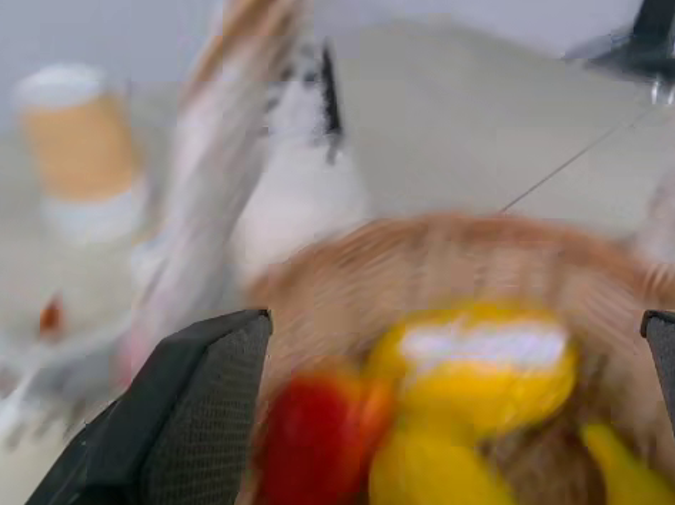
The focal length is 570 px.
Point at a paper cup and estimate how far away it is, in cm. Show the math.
Location: (73, 119)
Opposite edges: (60, 64), (106, 240)
Span in pixels = √((106 - 60)² + (240 - 64)²) = 182 px
True span ≈ 12.2 cm
Depth = focal length × true span / span in pixels = 570 × 12.2 / 182 = 38.2 cm
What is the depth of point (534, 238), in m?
0.27
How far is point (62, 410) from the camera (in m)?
0.28
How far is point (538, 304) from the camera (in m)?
0.27
